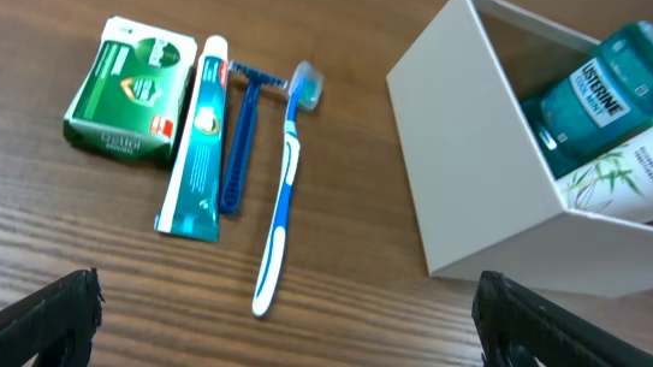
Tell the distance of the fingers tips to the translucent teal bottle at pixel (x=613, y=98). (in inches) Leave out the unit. 13.0
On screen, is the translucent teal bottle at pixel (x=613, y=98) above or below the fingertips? above
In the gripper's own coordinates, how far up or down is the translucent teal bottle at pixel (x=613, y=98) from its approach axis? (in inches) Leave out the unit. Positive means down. 0.8
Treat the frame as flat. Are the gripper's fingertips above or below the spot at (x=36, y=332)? above
